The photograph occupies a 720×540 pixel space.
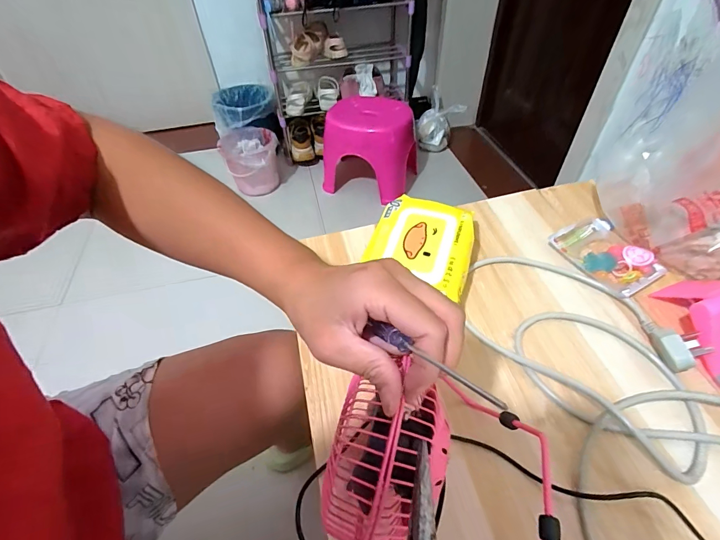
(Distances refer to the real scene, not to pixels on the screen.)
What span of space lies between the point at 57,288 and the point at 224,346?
1.050m

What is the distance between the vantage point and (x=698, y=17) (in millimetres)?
599

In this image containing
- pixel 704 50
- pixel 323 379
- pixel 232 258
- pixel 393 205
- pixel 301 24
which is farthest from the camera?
pixel 301 24

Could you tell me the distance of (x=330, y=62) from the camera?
1.381 meters

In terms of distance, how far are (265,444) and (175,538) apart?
0.473m

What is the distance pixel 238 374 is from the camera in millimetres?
380

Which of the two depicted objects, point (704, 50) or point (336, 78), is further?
point (336, 78)

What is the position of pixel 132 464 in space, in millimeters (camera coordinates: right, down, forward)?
(-212, 181, 339)

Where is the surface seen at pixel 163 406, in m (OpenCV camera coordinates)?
(-0.199, 0.139, 0.370)

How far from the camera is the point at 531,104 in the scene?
146.4 centimetres

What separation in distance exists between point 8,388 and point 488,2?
1.864 meters

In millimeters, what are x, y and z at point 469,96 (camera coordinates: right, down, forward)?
(518, -822, 1726)

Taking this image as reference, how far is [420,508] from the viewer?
157 millimetres

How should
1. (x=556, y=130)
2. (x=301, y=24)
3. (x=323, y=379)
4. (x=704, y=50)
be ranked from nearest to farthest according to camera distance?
(x=323, y=379) < (x=704, y=50) < (x=301, y=24) < (x=556, y=130)

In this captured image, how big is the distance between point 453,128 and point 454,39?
36.8 cm

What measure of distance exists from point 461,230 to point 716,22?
607 mm

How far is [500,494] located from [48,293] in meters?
1.287

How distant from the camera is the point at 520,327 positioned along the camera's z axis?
37.3 cm

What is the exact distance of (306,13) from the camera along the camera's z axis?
48.70 inches

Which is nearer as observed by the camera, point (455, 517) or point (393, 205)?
point (455, 517)

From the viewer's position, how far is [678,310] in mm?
374

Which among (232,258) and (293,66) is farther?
(293,66)

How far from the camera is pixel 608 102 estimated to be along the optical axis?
0.788m
